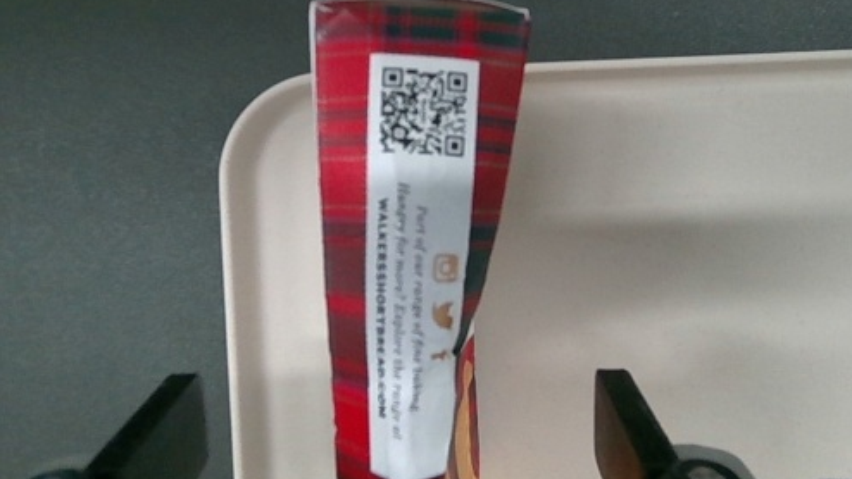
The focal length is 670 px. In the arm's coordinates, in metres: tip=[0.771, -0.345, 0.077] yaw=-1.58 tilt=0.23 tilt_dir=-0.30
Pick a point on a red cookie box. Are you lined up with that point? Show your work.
Red cookie box: at (414, 309)
Spot straight below the gripper: (395, 376)
Error right in the image ≈ 0.004 m
Error up in the image ≈ 0.025 m
Image right, in the arm's axes = (cos(yaw), sin(yaw)) = (cos(-1.58), sin(-1.58)) = (-0.009, -1.000)
Image up, in the arm's axes = (-sin(yaw), cos(yaw)) = (1.000, -0.009)
Move = error right × image right + error up × image up = 0.004 × (-0.009, -1.000) + 0.025 × (1.000, -0.009) = (0.025, -0.004) m
Goal = tip + move = (0.771, -0.345) + (0.025, -0.004) = (0.796, -0.349) m
Distance to move = √(0.025² + (-0.004)²) = 0.025 m
Lined up (within 0.02 m)? 0.025 ≥ 0.02, so no
